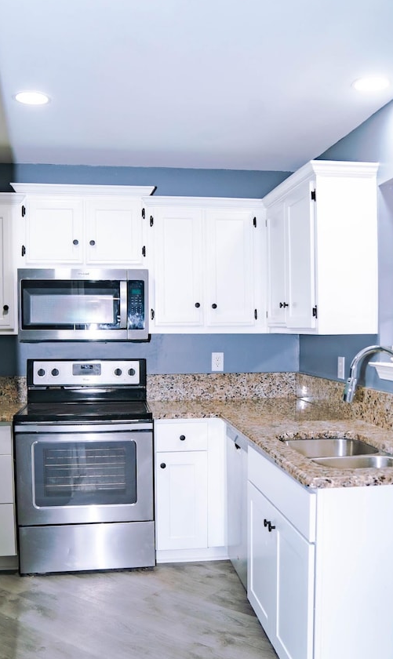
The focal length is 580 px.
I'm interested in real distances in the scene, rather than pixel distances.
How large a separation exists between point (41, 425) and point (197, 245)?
1.40 m

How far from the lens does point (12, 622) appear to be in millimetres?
2601

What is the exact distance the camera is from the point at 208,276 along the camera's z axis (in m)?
3.60

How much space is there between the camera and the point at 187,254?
3.58 meters

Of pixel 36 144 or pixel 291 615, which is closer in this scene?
pixel 291 615

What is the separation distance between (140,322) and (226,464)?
98 cm

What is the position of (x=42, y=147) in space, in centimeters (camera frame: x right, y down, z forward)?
(-86, -101, 333)

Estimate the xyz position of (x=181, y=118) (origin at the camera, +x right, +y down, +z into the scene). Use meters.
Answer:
(-0.07, -1.01, 2.87)

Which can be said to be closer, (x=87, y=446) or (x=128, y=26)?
(x=128, y=26)

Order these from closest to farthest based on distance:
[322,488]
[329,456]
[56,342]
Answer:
[322,488]
[329,456]
[56,342]

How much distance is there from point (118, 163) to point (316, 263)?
5.08 ft

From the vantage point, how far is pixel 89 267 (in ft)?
11.4

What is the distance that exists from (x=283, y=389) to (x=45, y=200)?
192cm

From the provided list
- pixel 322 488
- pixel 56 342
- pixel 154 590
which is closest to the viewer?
pixel 322 488

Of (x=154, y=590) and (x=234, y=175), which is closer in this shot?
(x=154, y=590)

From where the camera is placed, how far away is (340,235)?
9.20 feet

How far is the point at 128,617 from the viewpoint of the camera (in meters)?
2.65

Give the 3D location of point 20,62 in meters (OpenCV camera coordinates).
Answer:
(-0.67, -1.00, 2.28)

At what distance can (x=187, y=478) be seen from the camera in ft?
10.6

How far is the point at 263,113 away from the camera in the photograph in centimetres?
282

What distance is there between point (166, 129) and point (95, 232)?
77 centimetres

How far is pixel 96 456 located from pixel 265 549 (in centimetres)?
116

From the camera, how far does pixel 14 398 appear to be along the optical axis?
12.1ft
